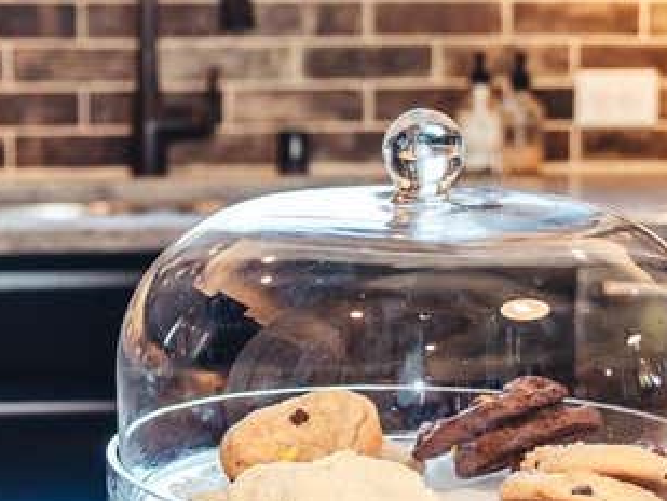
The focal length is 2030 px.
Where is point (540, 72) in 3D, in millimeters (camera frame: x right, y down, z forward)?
(352, -303, 3468)

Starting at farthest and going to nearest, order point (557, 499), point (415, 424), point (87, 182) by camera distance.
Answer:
1. point (87, 182)
2. point (415, 424)
3. point (557, 499)

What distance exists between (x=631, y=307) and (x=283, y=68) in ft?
7.18

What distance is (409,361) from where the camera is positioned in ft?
4.02

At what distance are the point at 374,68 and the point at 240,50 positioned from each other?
0.23 m

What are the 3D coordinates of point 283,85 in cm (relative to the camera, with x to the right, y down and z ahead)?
(-8, -28, 340)

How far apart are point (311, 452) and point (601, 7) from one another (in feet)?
8.09

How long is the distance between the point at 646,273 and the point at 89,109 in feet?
7.21

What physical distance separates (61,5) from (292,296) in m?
2.18

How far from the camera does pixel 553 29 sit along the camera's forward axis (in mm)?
3459

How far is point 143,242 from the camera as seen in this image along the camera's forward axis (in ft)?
8.86

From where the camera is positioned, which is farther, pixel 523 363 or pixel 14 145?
pixel 14 145

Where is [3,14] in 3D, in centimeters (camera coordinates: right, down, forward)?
(-54, -39, 330)

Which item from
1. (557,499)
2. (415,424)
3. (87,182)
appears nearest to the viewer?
(557,499)

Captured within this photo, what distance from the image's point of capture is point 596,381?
48.6 inches

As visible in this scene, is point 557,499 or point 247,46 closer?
point 557,499

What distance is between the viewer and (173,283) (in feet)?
4.17

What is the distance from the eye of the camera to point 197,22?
11.0ft

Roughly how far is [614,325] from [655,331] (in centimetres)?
3

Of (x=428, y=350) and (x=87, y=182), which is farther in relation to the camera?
(x=87, y=182)

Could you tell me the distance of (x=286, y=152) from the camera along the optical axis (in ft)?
11.0

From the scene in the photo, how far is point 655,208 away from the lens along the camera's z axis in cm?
290

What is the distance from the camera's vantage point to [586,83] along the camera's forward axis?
11.4 ft
